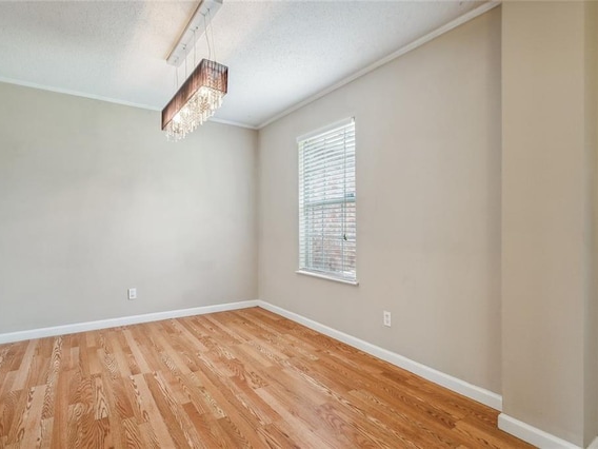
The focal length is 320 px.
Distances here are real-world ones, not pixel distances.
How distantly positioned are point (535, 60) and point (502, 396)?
1911 mm

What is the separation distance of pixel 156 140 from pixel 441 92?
3269mm

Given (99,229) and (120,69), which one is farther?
(99,229)

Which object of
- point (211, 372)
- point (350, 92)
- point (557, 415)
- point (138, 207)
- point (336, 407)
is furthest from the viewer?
point (138, 207)

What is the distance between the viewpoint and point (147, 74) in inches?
122

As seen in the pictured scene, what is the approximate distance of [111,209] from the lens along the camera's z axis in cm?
374

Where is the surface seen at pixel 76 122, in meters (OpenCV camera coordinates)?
(-2.50, -1.14, 3.55)

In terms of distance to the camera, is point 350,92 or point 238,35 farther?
point 350,92

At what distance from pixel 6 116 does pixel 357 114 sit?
355 cm

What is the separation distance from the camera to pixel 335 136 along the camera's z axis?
3447 mm

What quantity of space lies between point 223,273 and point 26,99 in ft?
9.70

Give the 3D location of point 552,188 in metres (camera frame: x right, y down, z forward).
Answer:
(1.33, -0.19, 1.74)

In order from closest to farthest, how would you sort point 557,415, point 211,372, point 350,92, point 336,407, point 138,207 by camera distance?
point 557,415 < point 336,407 < point 211,372 < point 350,92 < point 138,207

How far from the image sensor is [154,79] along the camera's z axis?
323cm

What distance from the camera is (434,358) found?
97.3 inches

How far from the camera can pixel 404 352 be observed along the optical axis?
2.68 meters

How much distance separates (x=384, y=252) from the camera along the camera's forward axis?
2.86 meters

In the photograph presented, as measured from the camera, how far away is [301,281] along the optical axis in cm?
393

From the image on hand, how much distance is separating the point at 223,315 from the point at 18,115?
3179 mm

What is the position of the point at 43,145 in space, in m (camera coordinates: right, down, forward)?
(-2.75, -0.84, 3.39)

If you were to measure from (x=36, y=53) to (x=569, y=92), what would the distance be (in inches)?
151

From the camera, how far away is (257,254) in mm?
4846

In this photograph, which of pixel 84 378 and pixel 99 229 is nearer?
pixel 84 378
